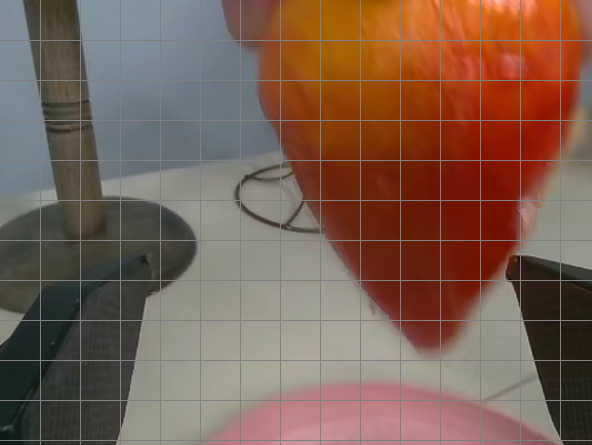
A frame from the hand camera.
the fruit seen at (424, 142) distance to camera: 8.2 cm.
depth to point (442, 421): 24.8 cm.
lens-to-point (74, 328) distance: 6.8 cm.
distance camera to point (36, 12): 30.0 cm.
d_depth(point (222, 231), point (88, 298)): 36.3 cm.
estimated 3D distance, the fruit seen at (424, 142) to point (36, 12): 29.8 cm.
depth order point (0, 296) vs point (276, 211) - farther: Point (276, 211).
